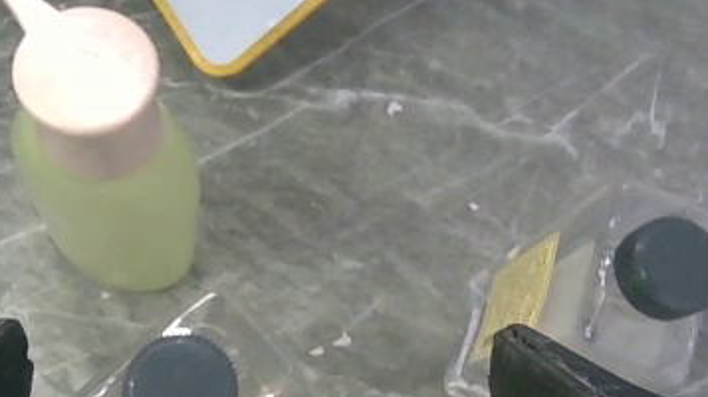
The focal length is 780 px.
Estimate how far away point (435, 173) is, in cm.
46.7
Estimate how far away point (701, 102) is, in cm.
50.9
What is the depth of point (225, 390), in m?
0.237
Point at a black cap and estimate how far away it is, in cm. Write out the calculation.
Position in the image: (667, 266)
Edges: (647, 223), (692, 313)
Size in pixels = sqrt((692 - 647)**2 + (313 - 223)**2) = 101 px
Real size ~ 3.5 cm
Distance from the camera = focal length * real size / size in pixels = 780 * 3.5 / 101 = 27.0 cm
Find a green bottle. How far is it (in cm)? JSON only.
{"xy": [104, 157], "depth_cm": 27.3}
